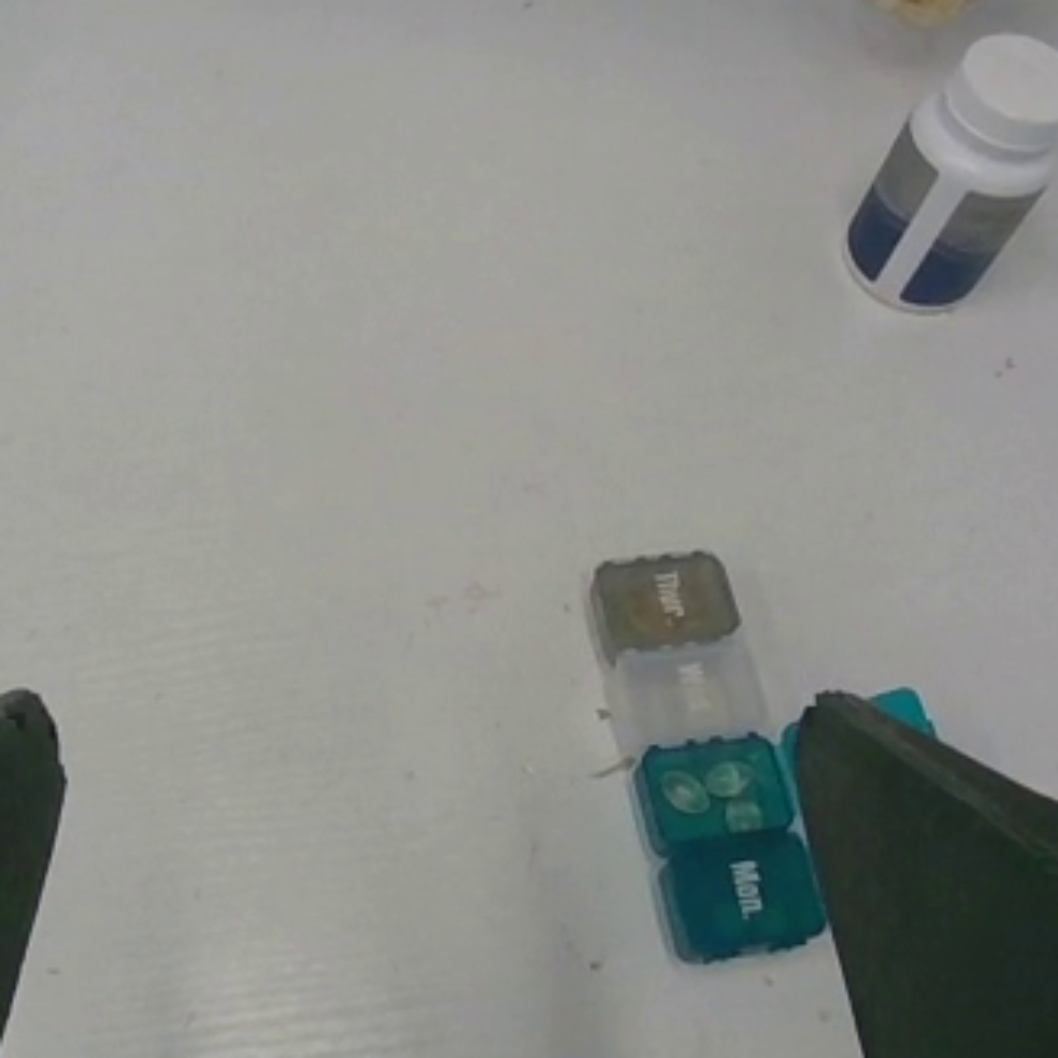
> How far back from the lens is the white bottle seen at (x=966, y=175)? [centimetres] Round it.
40 centimetres
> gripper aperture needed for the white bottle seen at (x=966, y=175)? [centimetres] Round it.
5 centimetres
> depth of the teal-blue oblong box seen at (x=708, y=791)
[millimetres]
340 millimetres
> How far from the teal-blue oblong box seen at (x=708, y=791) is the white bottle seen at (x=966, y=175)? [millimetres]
216 millimetres
